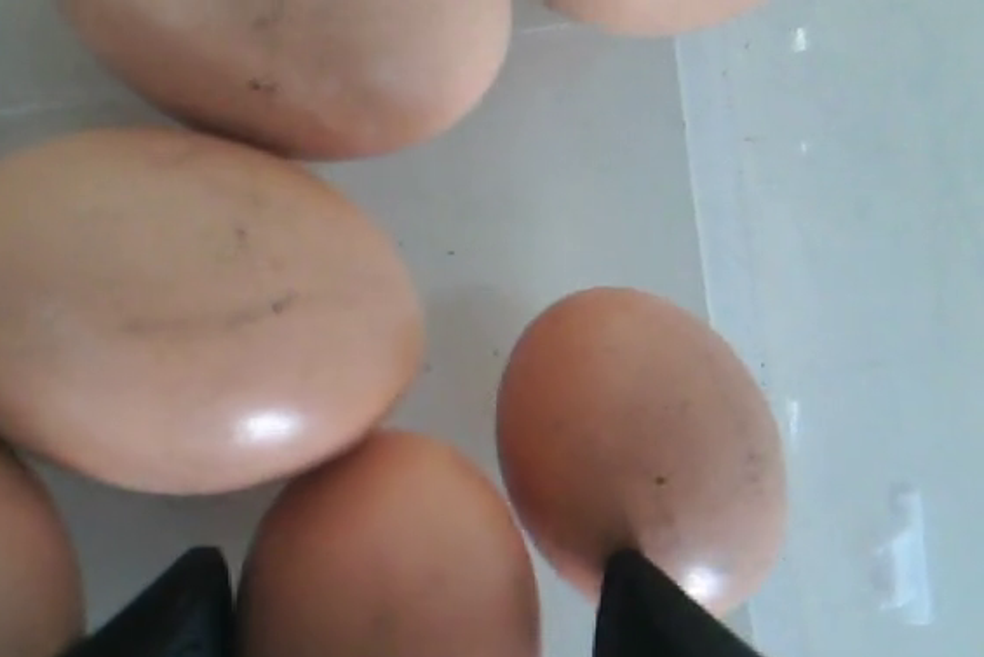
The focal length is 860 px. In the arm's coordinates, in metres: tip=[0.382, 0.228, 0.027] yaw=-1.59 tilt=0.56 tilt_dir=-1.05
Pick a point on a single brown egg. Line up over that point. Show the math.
Single brown egg: pixel (387, 629)
Where the gripper would land: (419, 609)
Gap right in the picture: about -0.011 m
Gap up in the picture: about 0.003 m
Picture right, in the arm's axes = (cos(yaw), sin(yaw)) = (cos(-1.59), sin(-1.59)) = (-0.019, -1.000)
Picture up, in the arm's axes = (-sin(yaw), cos(yaw)) = (1.000, -0.019)
Move = gap right * picture right + gap up * picture up = -0.011 * (-0.019, -1.000) + 0.003 * (1.000, -0.019) = (0.003, 0.011) m
Target = tip + move = (0.382, 0.228) + (0.003, 0.011) = (0.385, 0.239) m
Length of the move = sqrt(0.003^2 + 0.011^2) = 0.011 m
Lined up already (within 0.02 m)? 0.011 < 0.02, so yes
